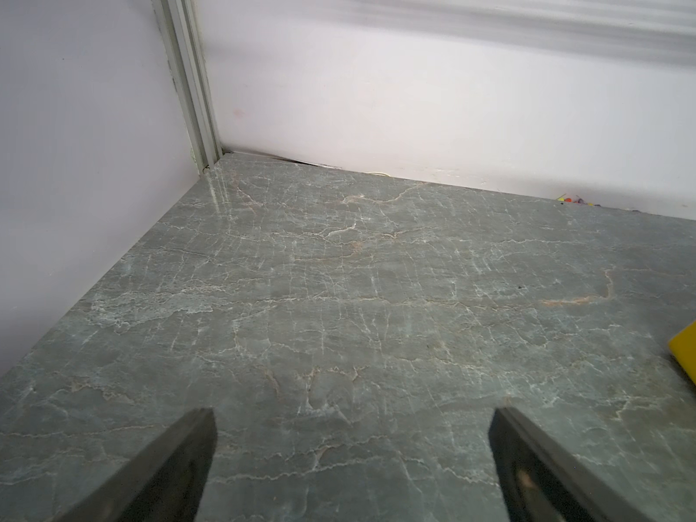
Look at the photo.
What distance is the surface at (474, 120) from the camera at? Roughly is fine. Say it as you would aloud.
thirty-nine centimetres
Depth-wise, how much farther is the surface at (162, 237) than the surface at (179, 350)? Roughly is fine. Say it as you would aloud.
eight centimetres
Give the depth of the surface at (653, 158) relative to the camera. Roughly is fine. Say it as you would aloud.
thirty-nine centimetres
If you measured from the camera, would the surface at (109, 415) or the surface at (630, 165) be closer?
the surface at (109, 415)
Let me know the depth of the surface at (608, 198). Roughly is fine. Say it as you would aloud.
forty-three centimetres
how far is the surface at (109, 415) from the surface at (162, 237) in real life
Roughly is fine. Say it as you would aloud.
seventeen centimetres
